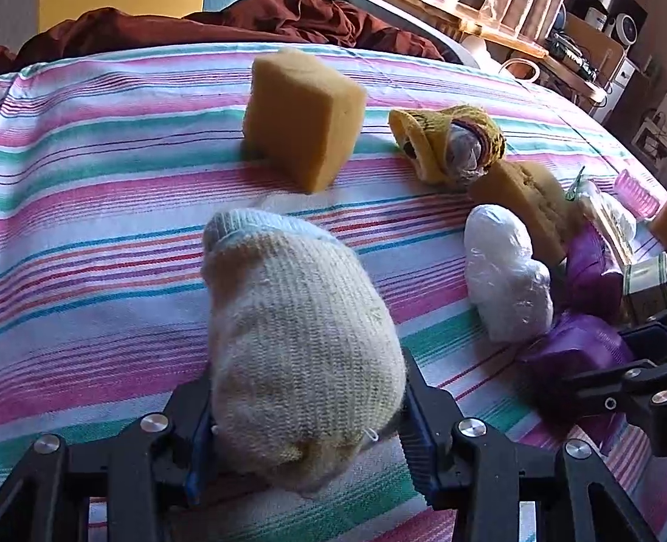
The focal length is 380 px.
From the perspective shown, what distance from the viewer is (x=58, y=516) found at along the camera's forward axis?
0.044 meters

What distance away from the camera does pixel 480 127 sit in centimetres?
20.5

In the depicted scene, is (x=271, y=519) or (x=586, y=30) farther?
(x=586, y=30)

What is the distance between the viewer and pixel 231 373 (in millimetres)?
77

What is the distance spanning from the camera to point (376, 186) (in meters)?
0.212

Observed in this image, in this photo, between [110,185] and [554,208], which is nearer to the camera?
[110,185]

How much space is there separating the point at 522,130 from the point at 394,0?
2.687 feet

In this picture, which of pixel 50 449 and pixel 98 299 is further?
pixel 98 299

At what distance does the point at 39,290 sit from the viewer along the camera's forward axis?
4.52 inches

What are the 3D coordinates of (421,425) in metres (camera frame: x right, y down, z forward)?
(0.021, 0.037, 0.082)

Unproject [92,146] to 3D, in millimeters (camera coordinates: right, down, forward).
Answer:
(-137, -70, 172)

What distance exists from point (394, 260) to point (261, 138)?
0.327ft

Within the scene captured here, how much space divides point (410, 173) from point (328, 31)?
1.451 feet

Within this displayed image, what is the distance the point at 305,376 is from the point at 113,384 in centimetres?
7.3

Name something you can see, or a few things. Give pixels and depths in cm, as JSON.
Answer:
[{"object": "yellow sponge block", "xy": [303, 116], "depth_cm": 17.2}, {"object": "rolled cream knitted sock", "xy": [297, 341], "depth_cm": 7.9}]

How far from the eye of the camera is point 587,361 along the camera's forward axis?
0.411ft

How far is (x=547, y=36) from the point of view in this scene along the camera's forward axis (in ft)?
4.136

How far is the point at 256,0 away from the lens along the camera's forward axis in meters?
0.427
